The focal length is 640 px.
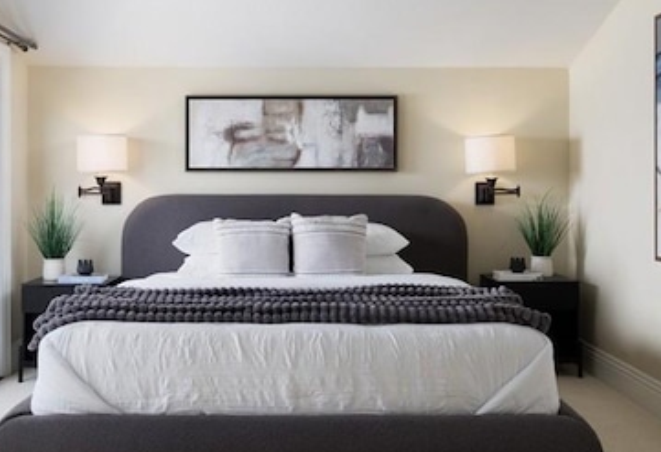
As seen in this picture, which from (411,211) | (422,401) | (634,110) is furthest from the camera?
(411,211)

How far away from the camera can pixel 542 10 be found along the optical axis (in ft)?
12.8

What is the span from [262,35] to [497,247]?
2.18 m

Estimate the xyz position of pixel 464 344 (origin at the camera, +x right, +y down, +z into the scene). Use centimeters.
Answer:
(49, 43, 240)

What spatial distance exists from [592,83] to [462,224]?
125 centimetres

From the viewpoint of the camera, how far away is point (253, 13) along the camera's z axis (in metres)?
3.91

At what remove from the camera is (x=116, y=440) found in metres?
2.25

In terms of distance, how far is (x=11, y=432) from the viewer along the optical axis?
227cm

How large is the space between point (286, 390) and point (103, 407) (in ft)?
2.15

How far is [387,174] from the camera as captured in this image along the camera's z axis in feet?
14.9

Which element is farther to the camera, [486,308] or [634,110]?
[634,110]

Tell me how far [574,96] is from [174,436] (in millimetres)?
3575

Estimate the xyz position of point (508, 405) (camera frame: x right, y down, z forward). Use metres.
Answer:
(0.64, 0.64, 2.36)

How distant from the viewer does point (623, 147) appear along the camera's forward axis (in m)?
3.76

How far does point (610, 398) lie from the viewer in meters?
3.74

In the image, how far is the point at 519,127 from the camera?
15.0 ft

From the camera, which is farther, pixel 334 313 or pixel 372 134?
pixel 372 134

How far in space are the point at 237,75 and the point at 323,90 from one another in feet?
2.01

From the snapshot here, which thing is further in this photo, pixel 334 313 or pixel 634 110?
pixel 634 110

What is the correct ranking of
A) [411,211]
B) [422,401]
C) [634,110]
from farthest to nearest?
1. [411,211]
2. [634,110]
3. [422,401]

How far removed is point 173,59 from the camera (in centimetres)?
437

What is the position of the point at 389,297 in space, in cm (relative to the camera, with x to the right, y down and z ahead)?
(26, 31, 288)

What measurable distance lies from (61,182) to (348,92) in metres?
2.10
